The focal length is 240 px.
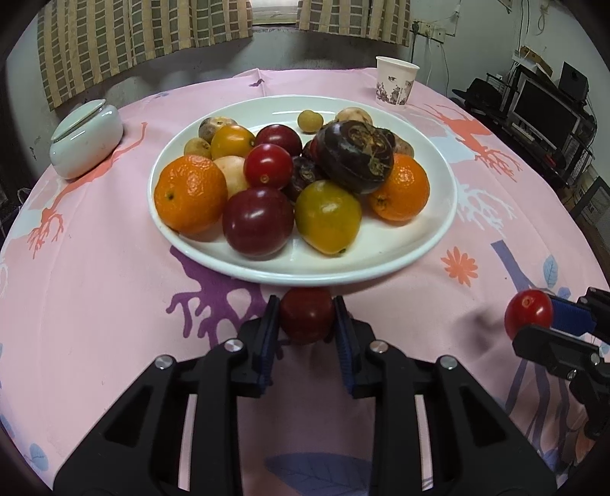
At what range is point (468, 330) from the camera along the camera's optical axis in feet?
0.391

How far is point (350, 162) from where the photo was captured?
0.110 m

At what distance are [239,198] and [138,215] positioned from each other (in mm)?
116

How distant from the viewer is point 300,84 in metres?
0.349

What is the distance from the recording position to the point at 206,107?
11.52 inches

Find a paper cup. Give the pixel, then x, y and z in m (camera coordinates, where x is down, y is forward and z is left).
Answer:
(395, 80), at (-0.249, 0.278, -0.141)

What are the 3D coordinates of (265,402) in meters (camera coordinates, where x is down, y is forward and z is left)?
(0.081, 0.097, 0.020)

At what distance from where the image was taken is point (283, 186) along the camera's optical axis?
13.5 cm

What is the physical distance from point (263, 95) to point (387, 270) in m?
0.336

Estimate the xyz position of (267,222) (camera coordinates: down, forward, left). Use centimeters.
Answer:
(-1.0, 12.0, 1.9)

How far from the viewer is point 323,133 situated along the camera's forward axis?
11.6 centimetres

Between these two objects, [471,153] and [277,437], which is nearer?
[277,437]

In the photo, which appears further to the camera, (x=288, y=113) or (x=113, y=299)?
(x=288, y=113)

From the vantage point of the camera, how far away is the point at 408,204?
138 millimetres

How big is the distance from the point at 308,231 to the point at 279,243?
0.68 inches

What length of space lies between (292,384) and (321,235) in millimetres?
81

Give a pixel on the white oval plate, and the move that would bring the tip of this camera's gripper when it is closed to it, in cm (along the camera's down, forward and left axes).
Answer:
[430, 243], offset (-3.4, -1.5, -6.9)

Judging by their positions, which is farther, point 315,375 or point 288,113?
point 288,113

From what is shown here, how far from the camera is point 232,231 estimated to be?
117 mm

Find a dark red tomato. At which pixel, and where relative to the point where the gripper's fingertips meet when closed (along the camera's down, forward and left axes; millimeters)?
[306,315], offset (-2, -29, -1)

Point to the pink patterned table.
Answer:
(95, 267)

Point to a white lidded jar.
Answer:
(85, 139)
